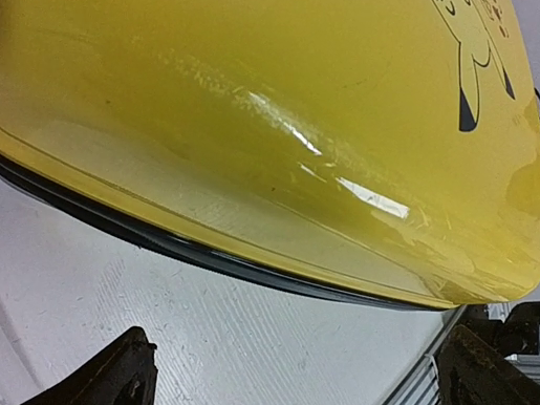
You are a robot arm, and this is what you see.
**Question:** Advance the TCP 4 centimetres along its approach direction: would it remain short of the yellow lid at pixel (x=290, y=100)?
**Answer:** No.

